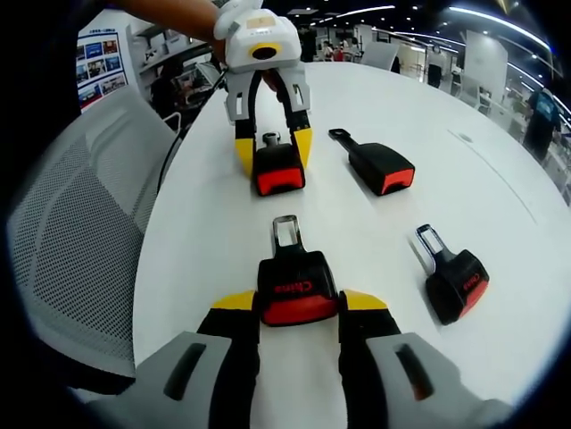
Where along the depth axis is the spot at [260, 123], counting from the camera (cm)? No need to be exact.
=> 35 cm.
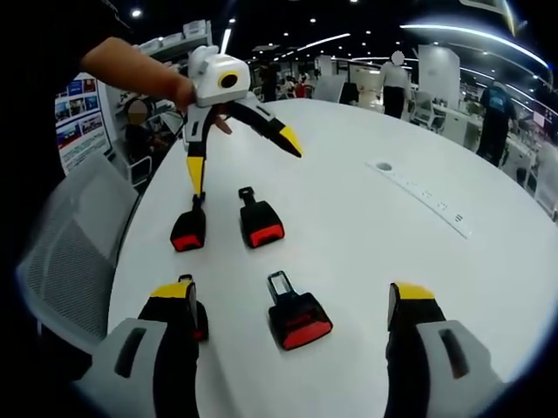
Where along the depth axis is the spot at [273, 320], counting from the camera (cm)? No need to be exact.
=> 15 cm.
